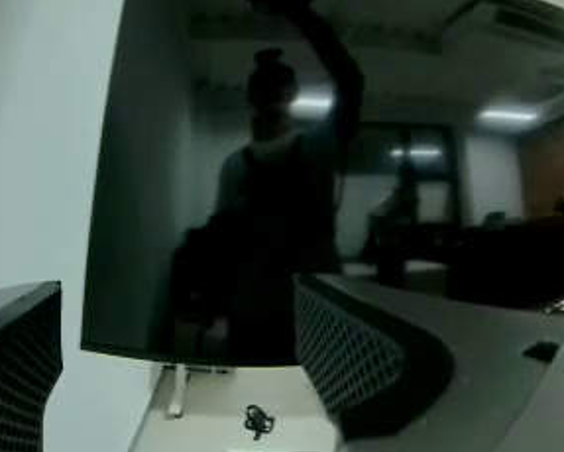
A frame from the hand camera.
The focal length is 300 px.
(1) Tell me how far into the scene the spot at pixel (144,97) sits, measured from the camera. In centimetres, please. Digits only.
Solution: 38.8
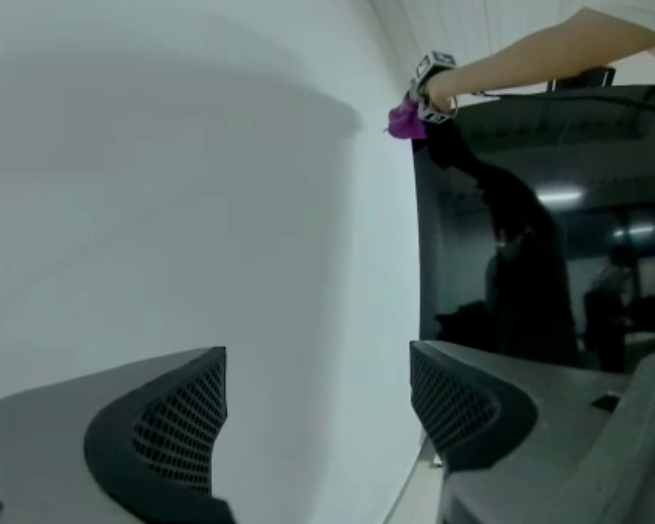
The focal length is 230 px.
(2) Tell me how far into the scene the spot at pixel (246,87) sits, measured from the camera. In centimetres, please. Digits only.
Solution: 28.8
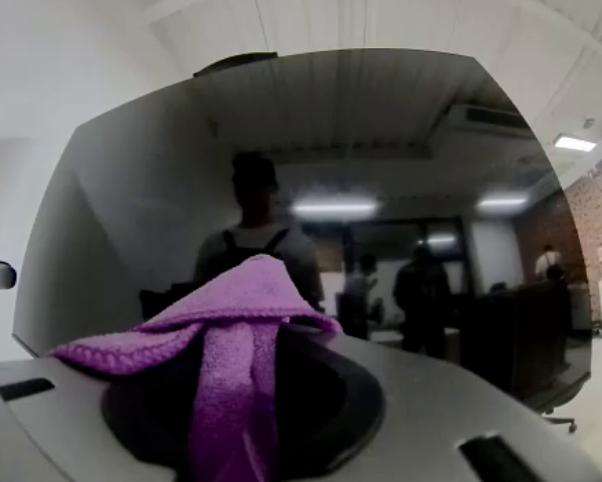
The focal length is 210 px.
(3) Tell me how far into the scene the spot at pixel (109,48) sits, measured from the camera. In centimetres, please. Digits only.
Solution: 47.8
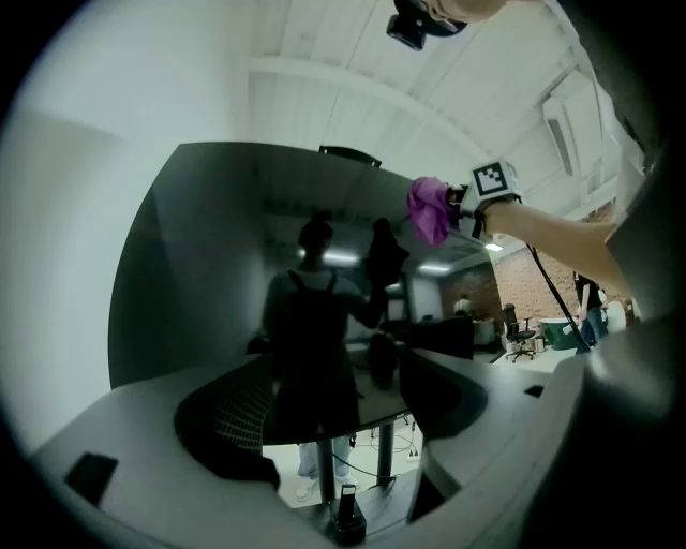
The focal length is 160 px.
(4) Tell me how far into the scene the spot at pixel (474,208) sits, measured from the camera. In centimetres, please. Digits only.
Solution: 22.0
